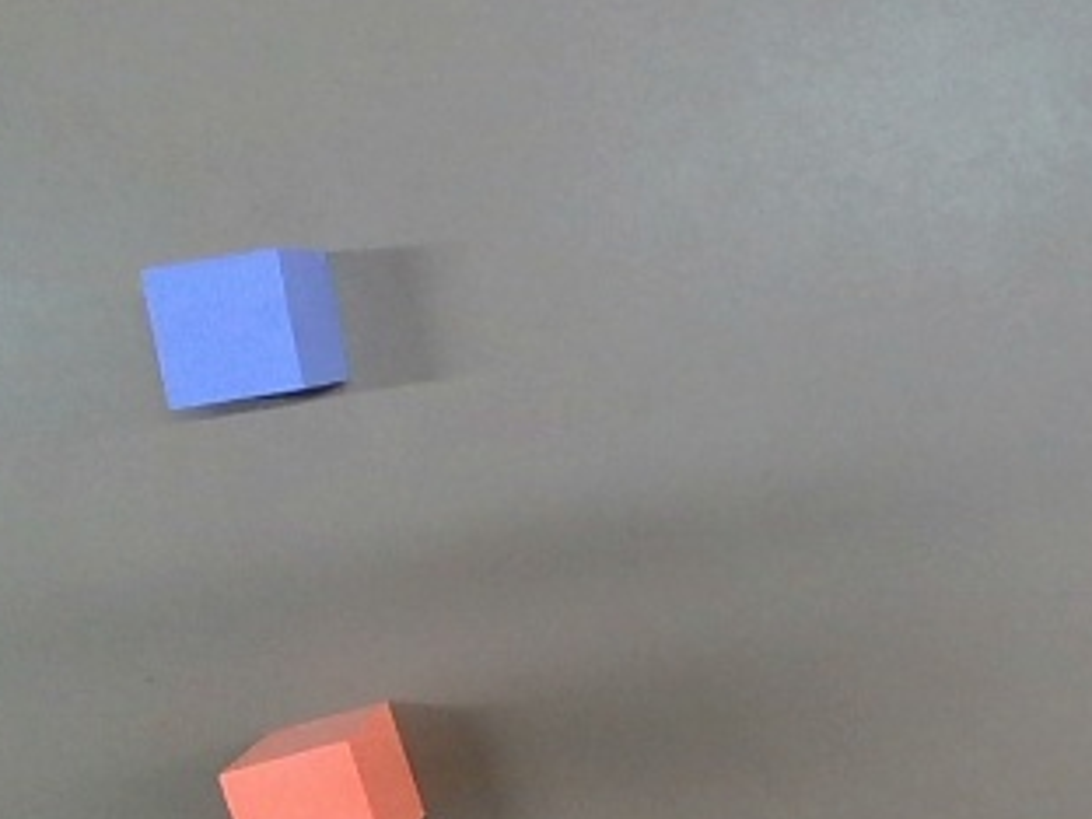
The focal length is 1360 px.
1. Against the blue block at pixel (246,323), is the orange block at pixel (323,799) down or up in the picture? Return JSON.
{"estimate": "down"}
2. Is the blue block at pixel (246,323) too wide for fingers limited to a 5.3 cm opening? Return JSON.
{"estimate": true}
